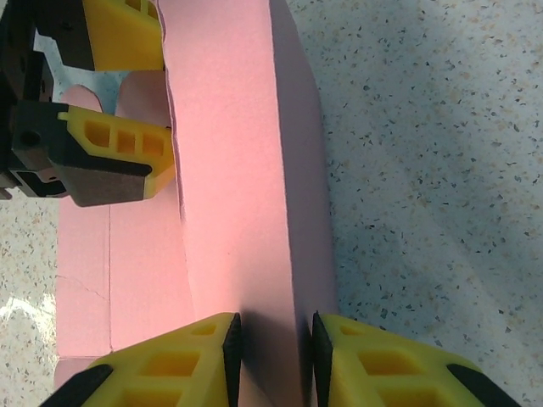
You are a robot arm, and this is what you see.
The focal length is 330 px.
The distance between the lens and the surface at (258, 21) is 0.10m.
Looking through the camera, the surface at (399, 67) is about 0.18m away.
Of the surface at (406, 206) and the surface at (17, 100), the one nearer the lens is the surface at (17, 100).
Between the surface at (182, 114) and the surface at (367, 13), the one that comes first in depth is the surface at (182, 114).
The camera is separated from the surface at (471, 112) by 0.17m.
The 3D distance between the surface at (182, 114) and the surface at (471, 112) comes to 0.15m.
